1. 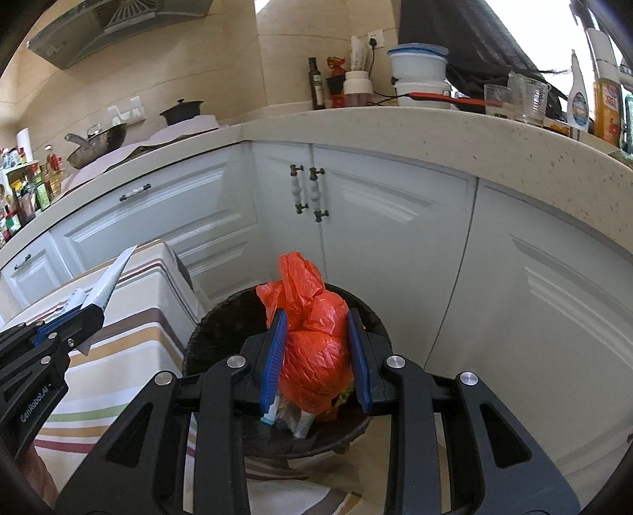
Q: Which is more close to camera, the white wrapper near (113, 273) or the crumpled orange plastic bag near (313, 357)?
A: The crumpled orange plastic bag
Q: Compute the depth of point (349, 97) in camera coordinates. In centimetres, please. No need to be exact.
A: 76 cm
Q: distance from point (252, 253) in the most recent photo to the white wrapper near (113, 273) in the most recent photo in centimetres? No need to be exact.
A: 63 cm
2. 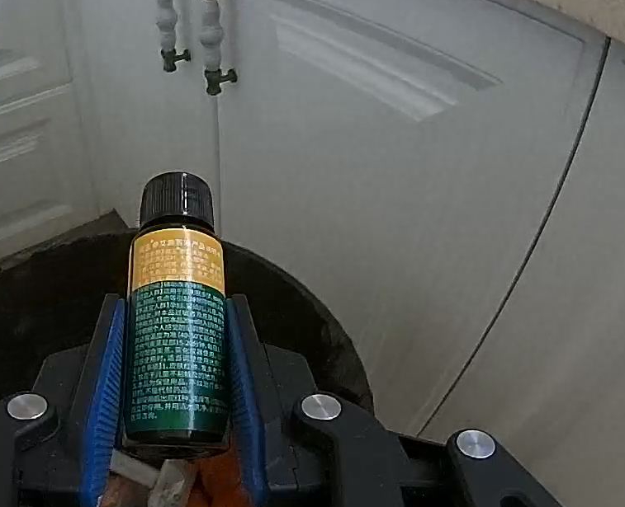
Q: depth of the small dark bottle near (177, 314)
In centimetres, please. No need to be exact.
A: 10 cm
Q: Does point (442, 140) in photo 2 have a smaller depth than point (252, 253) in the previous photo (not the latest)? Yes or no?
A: Yes
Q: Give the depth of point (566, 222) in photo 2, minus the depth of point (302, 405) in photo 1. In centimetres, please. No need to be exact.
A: 16 cm
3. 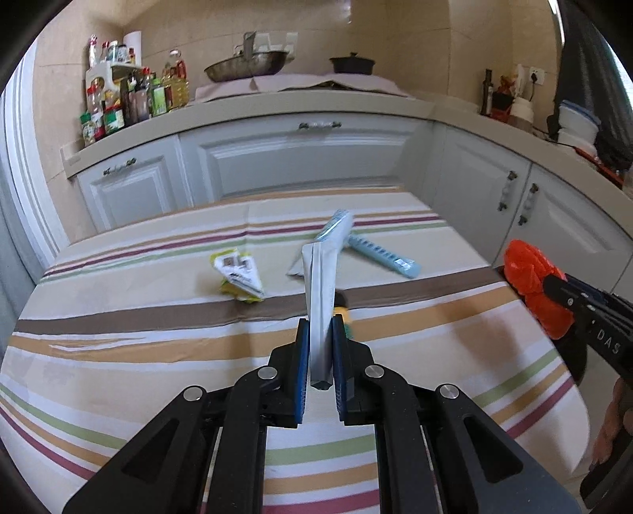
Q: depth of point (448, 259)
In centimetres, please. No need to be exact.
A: 27 cm
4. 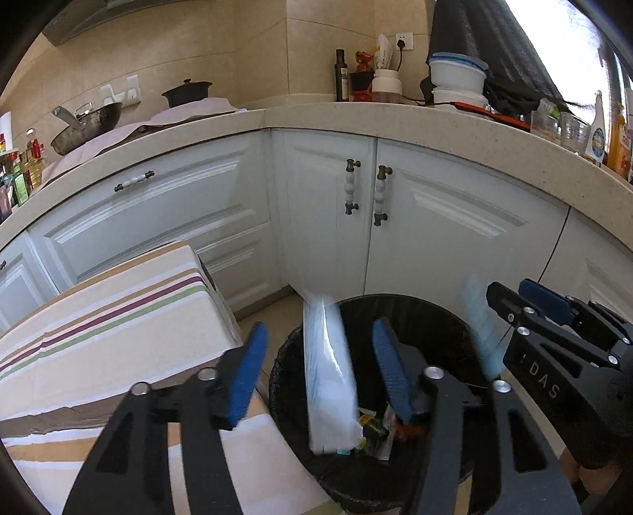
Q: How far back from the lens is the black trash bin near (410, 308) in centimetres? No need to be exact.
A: 32 cm
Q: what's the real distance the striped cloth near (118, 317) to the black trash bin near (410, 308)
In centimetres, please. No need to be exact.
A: 38 cm
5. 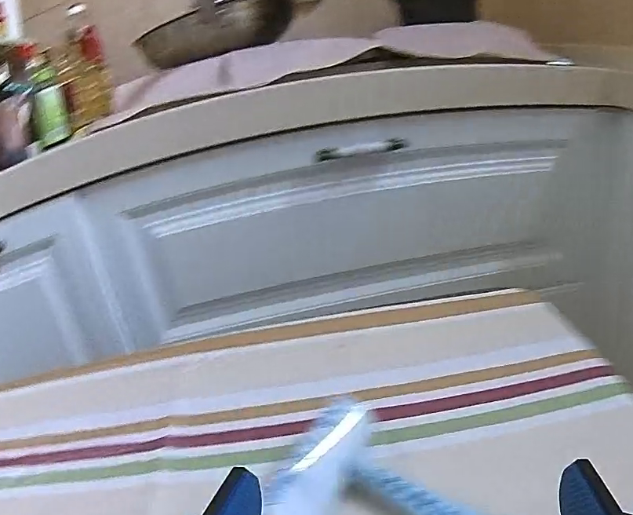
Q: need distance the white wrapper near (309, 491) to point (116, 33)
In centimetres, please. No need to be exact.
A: 118 cm
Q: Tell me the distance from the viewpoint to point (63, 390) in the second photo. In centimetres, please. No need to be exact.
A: 8 cm
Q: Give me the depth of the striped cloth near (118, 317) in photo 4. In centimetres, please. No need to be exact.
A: 21 cm
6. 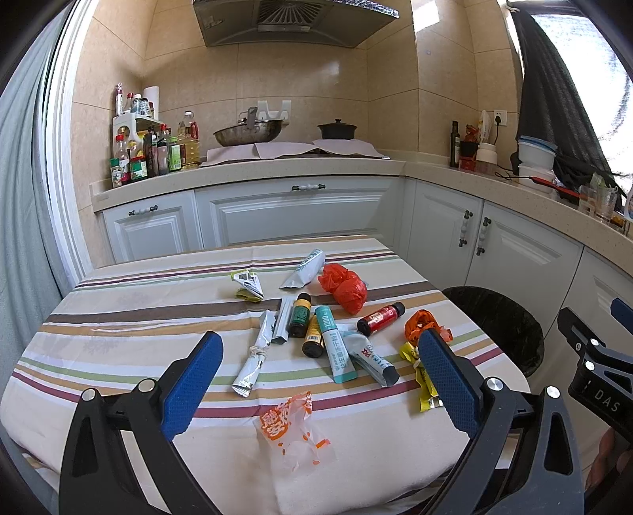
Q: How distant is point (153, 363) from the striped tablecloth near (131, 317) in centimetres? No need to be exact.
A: 13 cm
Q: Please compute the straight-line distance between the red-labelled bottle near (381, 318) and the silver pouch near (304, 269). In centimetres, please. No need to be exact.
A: 16 cm
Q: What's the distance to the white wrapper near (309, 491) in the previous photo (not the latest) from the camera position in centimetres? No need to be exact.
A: 21 cm
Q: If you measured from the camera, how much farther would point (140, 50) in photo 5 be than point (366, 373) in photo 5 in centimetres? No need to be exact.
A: 49 cm
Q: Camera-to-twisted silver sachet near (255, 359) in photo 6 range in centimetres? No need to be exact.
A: 23 cm
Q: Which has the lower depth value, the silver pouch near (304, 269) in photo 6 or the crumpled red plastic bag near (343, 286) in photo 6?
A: The crumpled red plastic bag
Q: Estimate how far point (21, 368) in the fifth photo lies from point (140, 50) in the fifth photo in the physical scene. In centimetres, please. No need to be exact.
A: 58 cm
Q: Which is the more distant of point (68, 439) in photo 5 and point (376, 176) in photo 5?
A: Point (376, 176) in photo 5
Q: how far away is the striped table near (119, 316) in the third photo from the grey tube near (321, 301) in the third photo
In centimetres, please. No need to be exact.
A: 24 cm
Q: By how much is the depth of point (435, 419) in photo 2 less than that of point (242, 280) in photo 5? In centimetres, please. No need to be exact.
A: 26 cm
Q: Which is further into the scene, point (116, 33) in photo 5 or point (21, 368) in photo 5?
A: Point (116, 33) in photo 5
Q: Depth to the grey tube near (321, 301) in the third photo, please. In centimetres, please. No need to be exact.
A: 12 cm
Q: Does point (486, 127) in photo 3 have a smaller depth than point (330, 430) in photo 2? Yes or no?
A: No
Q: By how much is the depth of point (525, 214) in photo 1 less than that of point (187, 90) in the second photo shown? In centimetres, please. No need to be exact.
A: 35 cm
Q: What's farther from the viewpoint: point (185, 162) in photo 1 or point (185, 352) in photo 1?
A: Point (185, 162) in photo 1
